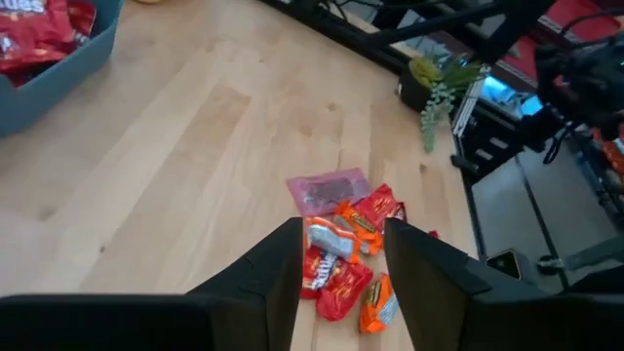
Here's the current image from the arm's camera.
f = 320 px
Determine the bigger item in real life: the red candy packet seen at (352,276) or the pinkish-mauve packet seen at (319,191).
pinkish-mauve packet
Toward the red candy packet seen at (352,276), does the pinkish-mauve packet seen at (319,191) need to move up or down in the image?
down
